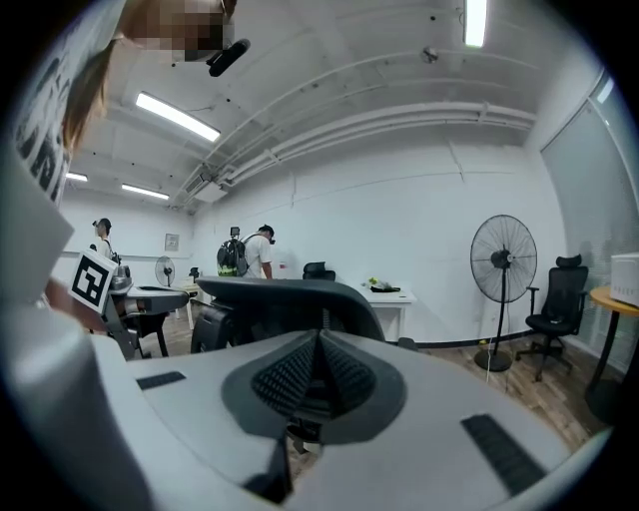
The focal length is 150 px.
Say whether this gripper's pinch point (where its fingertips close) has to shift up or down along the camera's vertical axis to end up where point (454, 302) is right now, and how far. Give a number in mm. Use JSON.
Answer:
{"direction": "down", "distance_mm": 526}

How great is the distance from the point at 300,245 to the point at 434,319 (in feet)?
6.89

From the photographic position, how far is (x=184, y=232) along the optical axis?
13.094ft

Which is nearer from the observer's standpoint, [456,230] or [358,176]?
[456,230]

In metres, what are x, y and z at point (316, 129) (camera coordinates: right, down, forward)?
(-0.064, -1.612, 1.616)

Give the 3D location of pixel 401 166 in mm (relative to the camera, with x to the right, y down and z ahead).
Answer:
(1107, -1197, 1739)

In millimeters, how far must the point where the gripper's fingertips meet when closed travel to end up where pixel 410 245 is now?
1884

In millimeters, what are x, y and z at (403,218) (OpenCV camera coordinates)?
(1026, -439, 1694)

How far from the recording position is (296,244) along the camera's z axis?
233.7 centimetres

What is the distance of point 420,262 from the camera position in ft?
5.17

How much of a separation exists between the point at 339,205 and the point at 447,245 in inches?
58.63

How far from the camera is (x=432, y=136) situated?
154.8 cm

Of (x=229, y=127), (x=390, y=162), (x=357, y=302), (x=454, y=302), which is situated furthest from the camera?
(x=229, y=127)

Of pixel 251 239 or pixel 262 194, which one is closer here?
pixel 251 239

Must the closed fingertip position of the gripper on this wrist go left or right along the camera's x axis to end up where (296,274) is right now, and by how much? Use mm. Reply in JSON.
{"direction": "left", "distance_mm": 381}

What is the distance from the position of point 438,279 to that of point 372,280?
791 millimetres

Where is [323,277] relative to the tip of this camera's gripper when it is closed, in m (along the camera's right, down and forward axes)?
(0.047, 0.275, 1.876)

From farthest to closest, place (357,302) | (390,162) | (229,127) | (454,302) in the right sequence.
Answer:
(229,127)
(390,162)
(454,302)
(357,302)

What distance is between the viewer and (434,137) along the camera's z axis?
153.6 cm

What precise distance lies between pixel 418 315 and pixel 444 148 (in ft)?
7.53

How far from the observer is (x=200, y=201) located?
12.373 feet

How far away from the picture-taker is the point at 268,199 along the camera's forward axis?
271.3 centimetres

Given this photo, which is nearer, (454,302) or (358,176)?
(454,302)

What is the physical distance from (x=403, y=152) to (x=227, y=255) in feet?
8.61

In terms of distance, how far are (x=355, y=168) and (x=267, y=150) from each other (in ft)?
4.44

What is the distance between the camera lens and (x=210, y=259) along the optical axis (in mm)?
3532

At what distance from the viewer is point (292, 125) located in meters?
2.24
